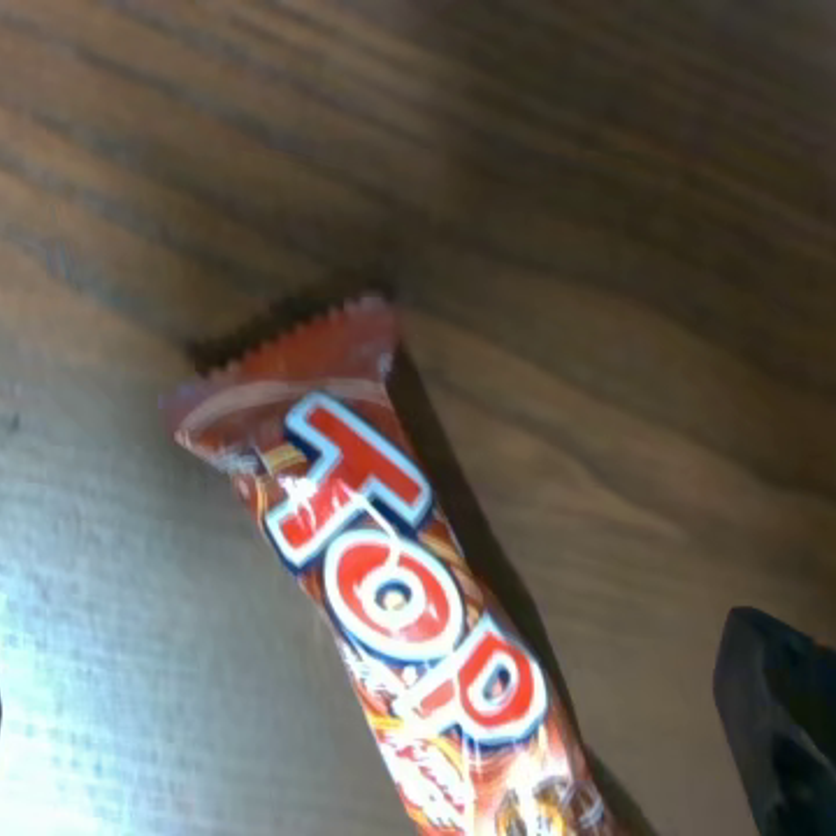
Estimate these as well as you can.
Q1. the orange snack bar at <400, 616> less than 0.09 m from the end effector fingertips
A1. Yes.

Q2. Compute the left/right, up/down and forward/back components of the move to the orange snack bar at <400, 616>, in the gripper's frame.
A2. Right: 0.013 m, then down: 0.031 m, then forward: 0.052 m.

